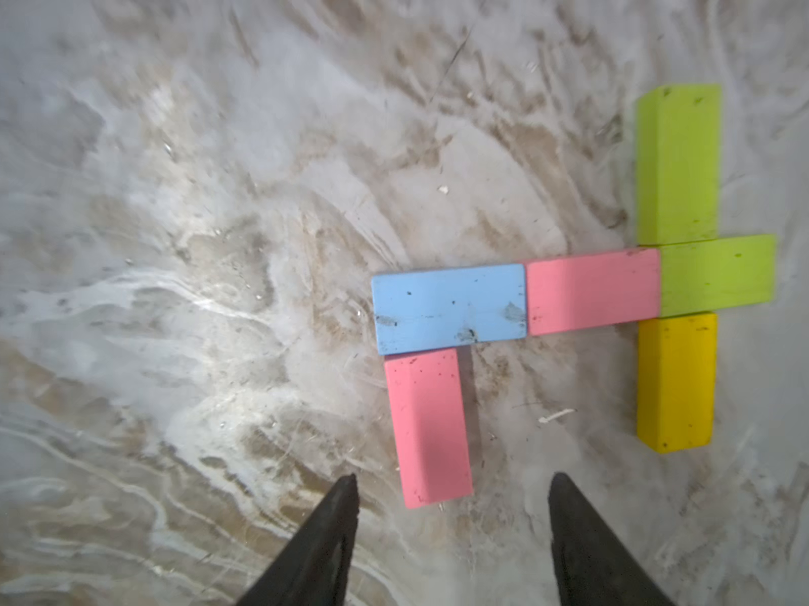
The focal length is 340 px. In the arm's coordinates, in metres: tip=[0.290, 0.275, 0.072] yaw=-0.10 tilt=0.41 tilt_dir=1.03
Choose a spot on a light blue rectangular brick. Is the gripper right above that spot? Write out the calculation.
Light blue rectangular brick: pixel (443, 308)
Going straight down, the gripper lands at: (437, 424)
Gap right in the picture ≈ 0.002 m
Gap up in the picture ≈ 0.044 m
Picture right, in the arm's axes = (cos(yaw), sin(yaw)) = (cos(-0.10), sin(-0.10)) = (0.995, -0.100)
Picture up, in the arm's axes = (-sin(yaw), cos(yaw)) = (0.100, 0.995)
Move = gap right · picture right + gap up · picture up = 0.002 · (0.995, -0.100) + 0.044 · (0.100, 0.995) = (0.006, 0.044) m
Goal = tip + move = (0.290, 0.275) + (0.006, 0.044) = (0.296, 0.319) m
Distance to move = √(0.006² + 0.044²) = 0.044 m
Lined up (within 0.02 m)? 0.044 ≥ 0.02, so no
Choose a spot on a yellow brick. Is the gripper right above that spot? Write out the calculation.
Yellow brick: pixel (675, 342)
Going straight down, the gripper lands at: (437, 424)
Gap right in the picture ≈ 0.108 m
Gap up in the picture ≈ 0.028 m
Picture right, in the arm's axes = (cos(yaw), sin(yaw)) = (cos(-0.10), sin(-0.10)) = (0.995, -0.100)
Picture up, in the arm's axes = (-sin(yaw), cos(yaw)) = (0.100, 0.995)
Move = gap right · picture right + gap up · picture up = 0.108 · (0.995, -0.100) + 0.028 · (0.100, 0.995) = (0.110, 0.017) m
Goal = tip + move = (0.290, 0.275) + (0.110, 0.017) = (0.400, 0.292) m
Distance to move = √(0.110² + 0.017²) = 0.111 m
Lined up (within 0.02 m)? 0.111 ≥ 0.02, so no
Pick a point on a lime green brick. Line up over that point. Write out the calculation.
Lime green brick: pixel (679, 112)
Going straight down, the gripper lands at: (437, 424)
Gap right in the picture ≈ 0.099 m
Gap up in the picture ≈ 0.118 m
Picture right, in the arm's axes = (cos(yaw), sin(yaw)) = (cos(-0.10), sin(-0.10)) = (0.995, -0.100)
Picture up, in the arm's axes = (-sin(yaw), cos(yaw)) = (0.100, 0.995)
Move = gap right · picture right + gap up · picture up = 0.099 · (0.995, -0.100) + 0.118 · (0.100, 0.995) = (0.110, 0.108) m
Goal = tip + move = (0.290, 0.275) + (0.110, 0.108) = (0.400, 0.383) m
Distance to move = √(0.110² + 0.108²) = 0.154 m
Lined up before moving (within 0.02 m)? 0.154 ≥ 0.02, so no
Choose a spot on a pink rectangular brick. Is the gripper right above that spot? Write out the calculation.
Pink rectangular brick: pixel (588, 291)
Going straight down, the gripper lands at: (437, 424)
Gap right in the picture ≈ 0.063 m
Gap up in the picture ≈ 0.050 m
Picture right, in the arm's axes = (cos(yaw), sin(yaw)) = (cos(-0.10), sin(-0.10)) = (0.995, -0.100)
Picture up, in the arm's axes = (-sin(yaw), cos(yaw)) = (0.100, 0.995)
Move = gap right · picture right + gap up · picture up = 0.063 · (0.995, -0.100) + 0.050 · (0.100, 0.995) = (0.068, 0.043) m
Goal = tip + move = (0.290, 0.275) + (0.068, 0.043) = (0.358, 0.318) m
Distance to move = √(0.068² + 0.043²) = 0.080 m
Lined up (within 0.02 m)? 0.080 ≥ 0.02, so no
